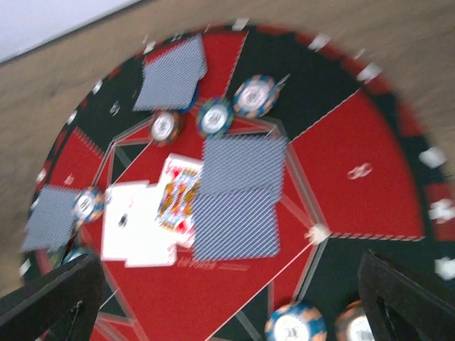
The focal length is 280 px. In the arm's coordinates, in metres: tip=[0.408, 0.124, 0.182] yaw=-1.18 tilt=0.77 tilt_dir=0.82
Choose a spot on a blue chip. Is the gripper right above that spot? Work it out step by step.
Blue chip: pixel (297, 321)
Spot straight below the gripper: (300, 253)
Gap right in the picture: about -0.003 m
Gap up in the picture: about -0.053 m
Picture right, in the arm's axes = (cos(yaw), sin(yaw)) = (cos(-1.18), sin(-1.18)) = (0.381, -0.925)
Picture up, in the arm's axes = (-sin(yaw), cos(yaw)) = (0.925, 0.381)
Move = gap right * picture right + gap up * picture up = -0.003 * (0.381, -0.925) + (-0.053) * (0.925, 0.381) = (-0.050, -0.017) m
New position = tip + move = (0.408, 0.124) + (-0.050, -0.017) = (0.358, 0.107) m
Length of the move = sqrt((-0.050)^2 + (-0.017)^2) = 0.053 m
Lined up (within 0.02 m)? 0.053 >= 0.02, so no
